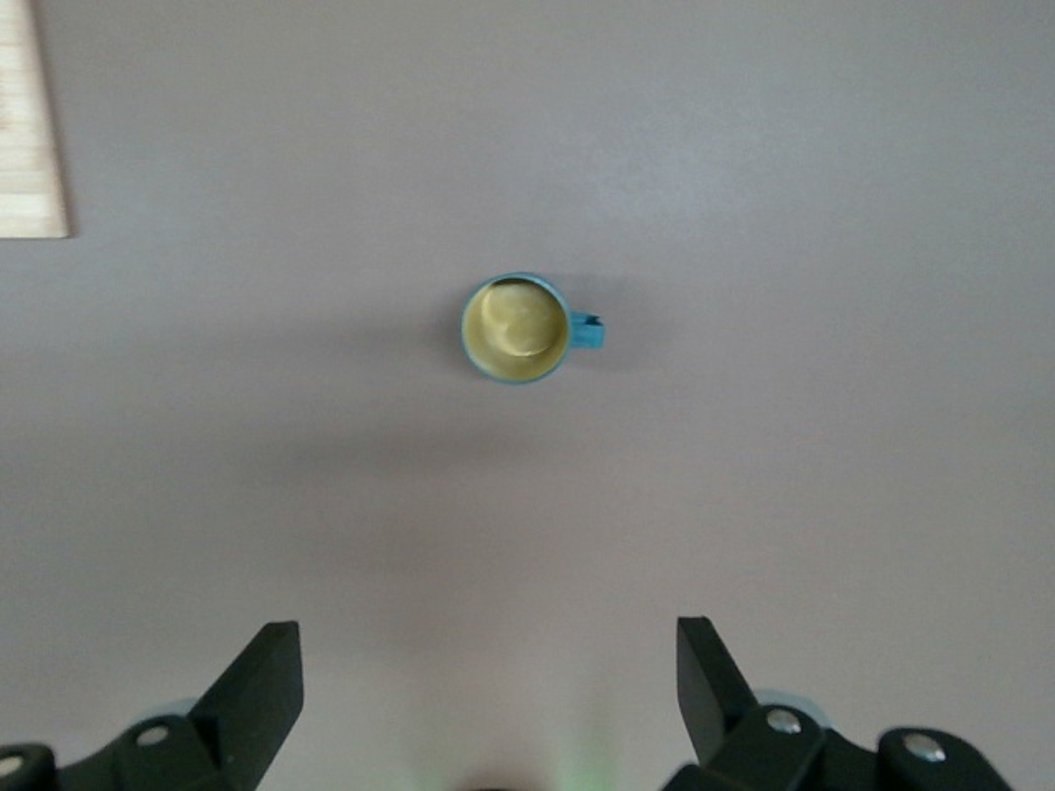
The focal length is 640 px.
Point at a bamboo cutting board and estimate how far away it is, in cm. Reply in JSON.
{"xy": [30, 190], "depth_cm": 54.0}
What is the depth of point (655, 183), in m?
0.526
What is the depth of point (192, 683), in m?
0.662
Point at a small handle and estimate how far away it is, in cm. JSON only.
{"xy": [587, 330], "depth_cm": 52.3}
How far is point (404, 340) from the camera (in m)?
0.567
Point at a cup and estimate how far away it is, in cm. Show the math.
Location: (521, 328)
Edges: (467, 354), (565, 302)
Apparent size = sqrt((565 - 467)^2 + (354 - 302)^2) = 111 px
Actual size ≈ 9.3 cm
Distance = focal length * actual size / apparent size = 640 * 9.3 / 111 = 53.6 cm
